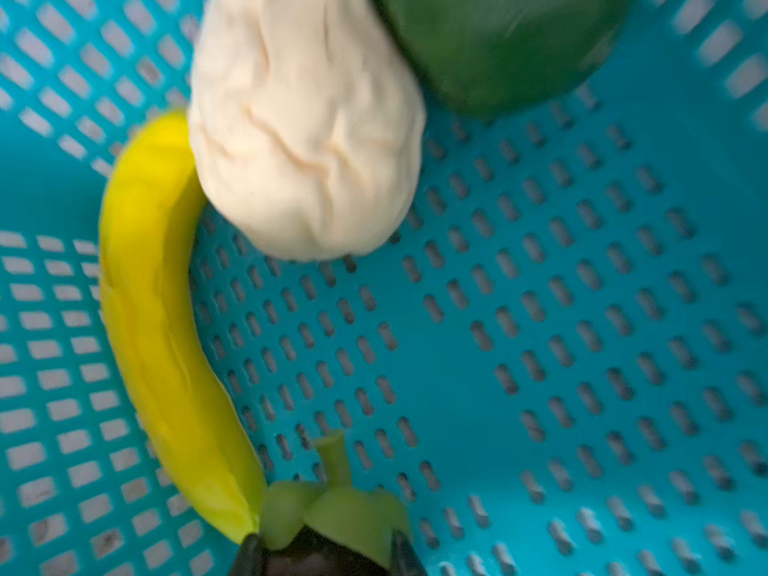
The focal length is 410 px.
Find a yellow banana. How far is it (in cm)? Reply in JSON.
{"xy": [155, 200], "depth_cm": 14.8}
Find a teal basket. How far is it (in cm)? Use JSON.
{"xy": [609, 363], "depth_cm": 12.2}
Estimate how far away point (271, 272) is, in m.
0.158
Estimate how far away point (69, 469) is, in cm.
12.4
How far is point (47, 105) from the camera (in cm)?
14.3
